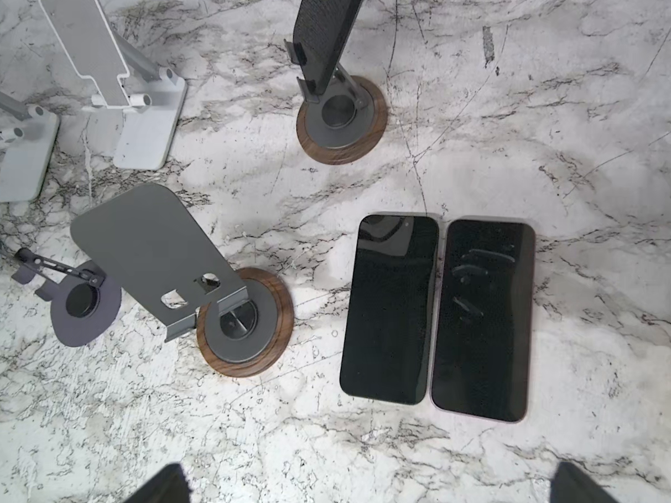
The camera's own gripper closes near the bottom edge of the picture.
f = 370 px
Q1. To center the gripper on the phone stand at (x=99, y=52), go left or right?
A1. Left.

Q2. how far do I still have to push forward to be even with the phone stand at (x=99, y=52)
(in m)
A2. Around 0.344 m.

